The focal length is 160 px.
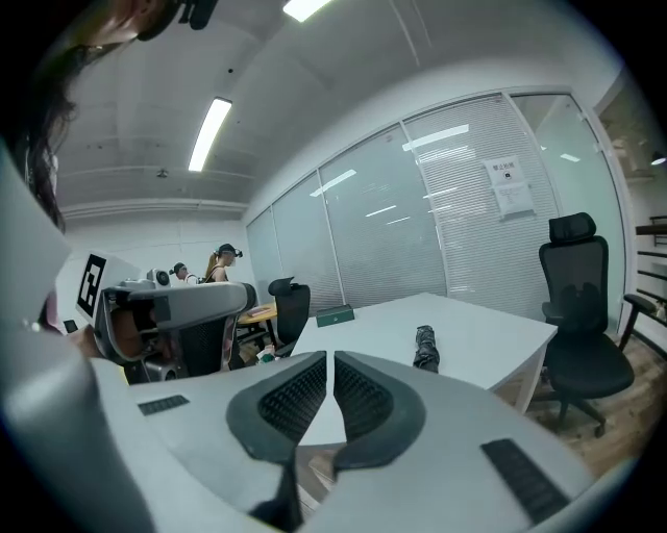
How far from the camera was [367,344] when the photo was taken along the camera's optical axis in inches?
24.80

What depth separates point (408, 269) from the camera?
131.2 cm

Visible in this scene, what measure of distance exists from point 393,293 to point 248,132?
9.911 ft

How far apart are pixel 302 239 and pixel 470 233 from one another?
1.756 m

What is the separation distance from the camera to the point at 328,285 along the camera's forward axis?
6.015ft

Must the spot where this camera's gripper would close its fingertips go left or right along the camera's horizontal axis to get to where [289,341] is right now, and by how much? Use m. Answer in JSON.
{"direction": "left", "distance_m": 0.396}

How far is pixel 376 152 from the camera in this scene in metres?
1.294

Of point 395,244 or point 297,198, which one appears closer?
point 395,244

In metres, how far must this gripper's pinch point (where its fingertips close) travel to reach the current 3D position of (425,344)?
0.472

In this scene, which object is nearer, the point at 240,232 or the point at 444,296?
the point at 444,296

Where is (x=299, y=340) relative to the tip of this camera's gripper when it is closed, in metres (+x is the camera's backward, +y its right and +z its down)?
(-0.686, -0.176, 0.341)

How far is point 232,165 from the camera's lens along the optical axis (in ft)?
7.704

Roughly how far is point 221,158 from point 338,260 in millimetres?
2764

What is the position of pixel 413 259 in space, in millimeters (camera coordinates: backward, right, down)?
(-1274, 684, -68)

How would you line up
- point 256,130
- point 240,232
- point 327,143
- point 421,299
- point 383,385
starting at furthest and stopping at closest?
point 240,232
point 256,130
point 327,143
point 421,299
point 383,385

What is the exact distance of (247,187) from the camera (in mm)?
2616

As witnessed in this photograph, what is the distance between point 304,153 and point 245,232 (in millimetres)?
1887

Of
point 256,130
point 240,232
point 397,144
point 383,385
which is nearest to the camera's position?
point 383,385

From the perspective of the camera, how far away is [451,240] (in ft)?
3.509

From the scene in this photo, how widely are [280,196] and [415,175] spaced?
174.2 cm

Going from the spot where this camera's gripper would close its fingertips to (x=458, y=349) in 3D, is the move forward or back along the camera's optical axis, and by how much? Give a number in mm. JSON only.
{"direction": "forward", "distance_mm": 305}

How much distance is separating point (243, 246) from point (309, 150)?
6.733 ft

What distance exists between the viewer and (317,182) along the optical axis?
1.725 meters

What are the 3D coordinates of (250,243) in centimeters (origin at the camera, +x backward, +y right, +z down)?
(-272.9, -155.1, -46.0)

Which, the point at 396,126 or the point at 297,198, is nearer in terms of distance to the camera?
the point at 396,126

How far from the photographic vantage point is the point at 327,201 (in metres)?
1.686

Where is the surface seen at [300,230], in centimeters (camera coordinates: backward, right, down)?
(-196.7, -42.4, -47.6)
